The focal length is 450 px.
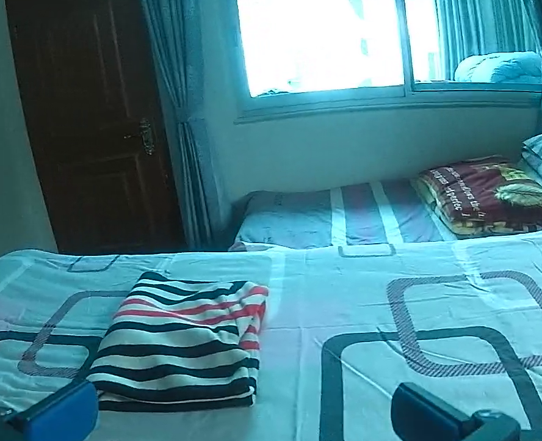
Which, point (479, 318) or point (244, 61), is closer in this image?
point (479, 318)

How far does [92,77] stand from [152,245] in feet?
3.361

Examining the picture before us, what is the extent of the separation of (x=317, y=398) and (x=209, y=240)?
6.314ft

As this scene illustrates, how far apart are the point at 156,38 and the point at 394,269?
1.929m

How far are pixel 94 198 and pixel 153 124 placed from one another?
58.8 centimetres

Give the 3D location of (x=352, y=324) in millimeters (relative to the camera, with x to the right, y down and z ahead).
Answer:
(111, 139, 600)

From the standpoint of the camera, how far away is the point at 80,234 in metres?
2.624

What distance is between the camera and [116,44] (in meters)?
2.265

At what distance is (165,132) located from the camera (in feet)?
7.749

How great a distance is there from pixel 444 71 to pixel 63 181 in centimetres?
225.4

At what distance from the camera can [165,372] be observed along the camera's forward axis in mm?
483

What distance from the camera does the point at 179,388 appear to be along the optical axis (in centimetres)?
45.9

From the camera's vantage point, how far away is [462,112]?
84.15 inches

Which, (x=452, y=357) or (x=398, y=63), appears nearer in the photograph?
(x=452, y=357)

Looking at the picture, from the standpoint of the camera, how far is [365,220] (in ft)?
6.154

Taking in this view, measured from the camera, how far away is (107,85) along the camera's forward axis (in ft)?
7.671

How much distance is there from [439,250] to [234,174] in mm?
1718

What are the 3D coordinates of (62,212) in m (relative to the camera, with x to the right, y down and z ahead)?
(-1.267, -0.076, 2.595)

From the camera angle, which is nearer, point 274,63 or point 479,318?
point 479,318

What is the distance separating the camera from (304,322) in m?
0.616

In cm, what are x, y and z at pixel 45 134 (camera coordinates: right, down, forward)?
(-133.0, -55.0, 246.9)
